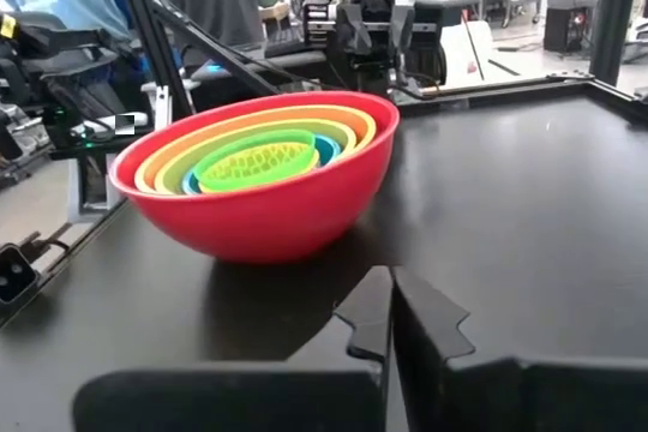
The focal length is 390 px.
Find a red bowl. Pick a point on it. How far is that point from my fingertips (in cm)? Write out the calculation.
Where the fingertips would meet: at (385, 284), depth ≈ 10.9 cm
Red bowl: at (264, 223), depth ≈ 28.3 cm
Ahead = object depth - fingertip depth = 28.3 - 10.9 = 17.4 cm
Right of the fingertips ≈ -7.0 cm
Down from the fingertips ≈ -1.4 cm
Straight-line distance = sqrt(ahead^2 + right^2 + down^2) = sqrt(17.4^2 + (-7.0)^2 + (-1.4)^2) = 18.8 cm
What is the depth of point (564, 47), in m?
3.57
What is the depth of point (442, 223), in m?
0.37
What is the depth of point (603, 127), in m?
0.53
